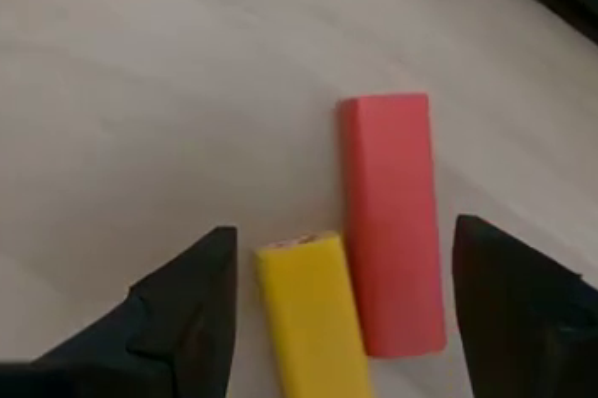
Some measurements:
Operator: Is the x-value of the red block at pixel (392,236) larger than that of the yellow block at pixel (302,265) in the image?
Robot: yes
Operator: If the frame were rotated by two half-turns, where would the red block at pixel (392,236) sit relative to the yellow block at pixel (302,265), right or left?
Robot: right
